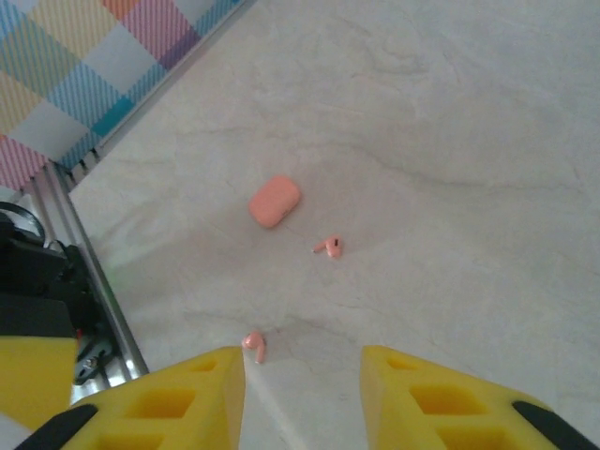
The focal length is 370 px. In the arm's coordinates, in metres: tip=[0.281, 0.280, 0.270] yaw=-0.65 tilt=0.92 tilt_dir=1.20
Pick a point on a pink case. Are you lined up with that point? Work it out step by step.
Pink case: at (275, 201)
Where the gripper would land if lowered vertically: (404, 379)
Offset right in the image ~ -0.116 m
Offset up in the image ~ 0.184 m
Image right, in the arm's axes = (cos(yaw), sin(yaw)) = (cos(-0.65), sin(-0.65)) = (0.796, -0.605)
Image up, in the arm's axes = (-sin(yaw), cos(yaw)) = (0.605, 0.796)
Move = offset right * image right + offset up * image up = -0.116 * (0.796, -0.605) + 0.184 * (0.605, 0.796) = (0.019, 0.217) m
Target = tip + move = (0.281, 0.280) + (0.019, 0.217) = (0.300, 0.497) m
Length of the move = sqrt(0.019**2 + 0.217**2) = 0.218 m
Lined up (within 0.02 m)? 0.218 >= 0.02, so no
